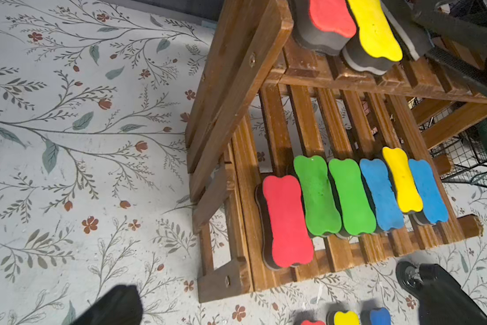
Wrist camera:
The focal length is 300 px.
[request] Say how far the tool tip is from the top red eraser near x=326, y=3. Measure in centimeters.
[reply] 15.9 cm in a straight line.
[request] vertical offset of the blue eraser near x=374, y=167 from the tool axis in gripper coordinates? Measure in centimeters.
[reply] Move 8.5 cm down.
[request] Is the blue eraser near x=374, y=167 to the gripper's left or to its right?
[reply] It's right for the blue eraser near x=374, y=167.
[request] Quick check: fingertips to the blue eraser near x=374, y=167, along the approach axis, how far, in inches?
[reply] 7.9 in from the fingertips.
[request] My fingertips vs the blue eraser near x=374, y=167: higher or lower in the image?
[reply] In the image, the fingertips appear lower than the blue eraser near x=374, y=167.
